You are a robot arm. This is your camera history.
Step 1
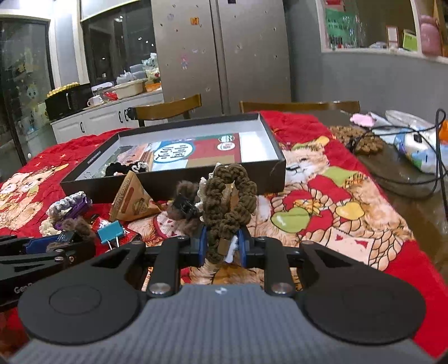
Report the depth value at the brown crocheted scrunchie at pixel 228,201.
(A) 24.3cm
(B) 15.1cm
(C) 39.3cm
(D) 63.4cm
(B) 15.1cm
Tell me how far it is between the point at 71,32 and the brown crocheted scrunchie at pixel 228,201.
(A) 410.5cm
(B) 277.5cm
(B) 277.5cm
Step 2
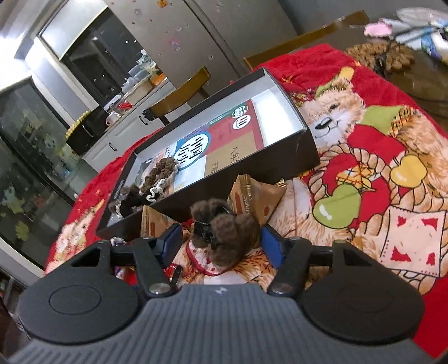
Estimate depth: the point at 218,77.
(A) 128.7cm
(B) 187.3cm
(A) 128.7cm
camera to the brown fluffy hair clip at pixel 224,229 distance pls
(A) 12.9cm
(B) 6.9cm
(A) 12.9cm
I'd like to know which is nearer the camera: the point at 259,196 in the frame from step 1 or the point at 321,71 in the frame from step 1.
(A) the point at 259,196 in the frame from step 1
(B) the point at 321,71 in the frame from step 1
(A) the point at 259,196 in the frame from step 1
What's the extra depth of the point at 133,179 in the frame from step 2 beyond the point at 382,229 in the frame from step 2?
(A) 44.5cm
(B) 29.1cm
(B) 29.1cm
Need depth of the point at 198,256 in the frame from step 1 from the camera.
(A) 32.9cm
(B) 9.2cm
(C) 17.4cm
(B) 9.2cm
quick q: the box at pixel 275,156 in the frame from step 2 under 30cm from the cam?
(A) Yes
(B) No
(A) Yes
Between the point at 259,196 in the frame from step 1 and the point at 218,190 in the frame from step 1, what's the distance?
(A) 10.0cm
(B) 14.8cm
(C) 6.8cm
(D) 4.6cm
(A) 10.0cm
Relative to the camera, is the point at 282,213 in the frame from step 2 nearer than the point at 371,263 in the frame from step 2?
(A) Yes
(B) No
(B) No
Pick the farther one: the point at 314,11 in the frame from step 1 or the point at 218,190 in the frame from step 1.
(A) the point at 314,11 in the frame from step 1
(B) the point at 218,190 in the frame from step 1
(A) the point at 314,11 in the frame from step 1
